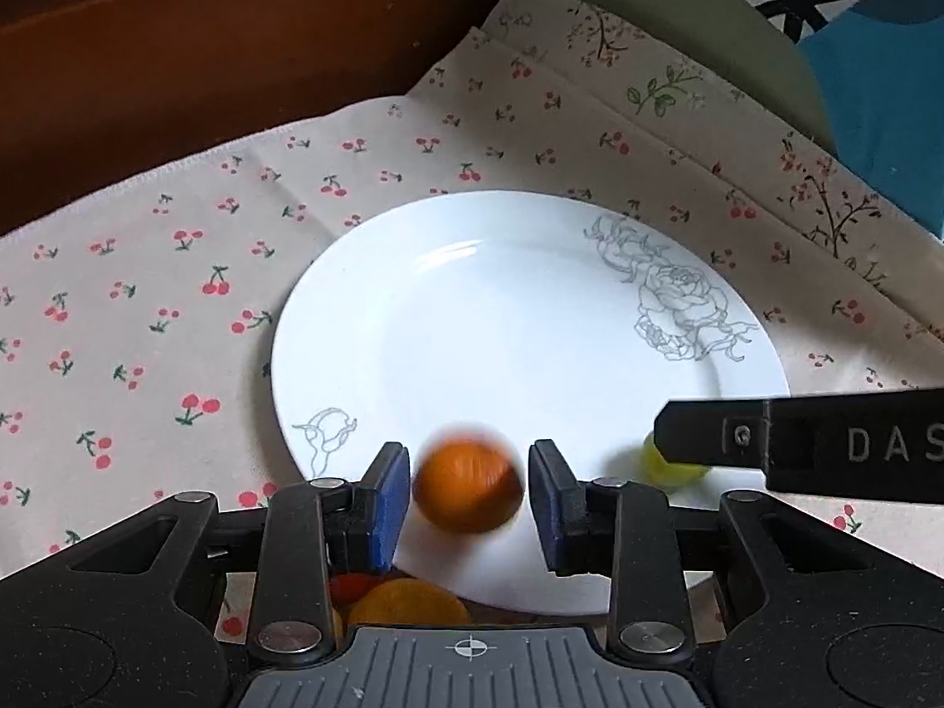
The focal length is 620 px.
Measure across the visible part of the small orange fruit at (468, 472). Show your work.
True size ≈ 2.6 cm
Opposite edges: (468, 431), (468, 535)
Size in the image = 535 - 431 = 104 px
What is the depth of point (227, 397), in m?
0.219
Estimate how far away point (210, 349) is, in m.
0.233
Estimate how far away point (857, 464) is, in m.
0.093
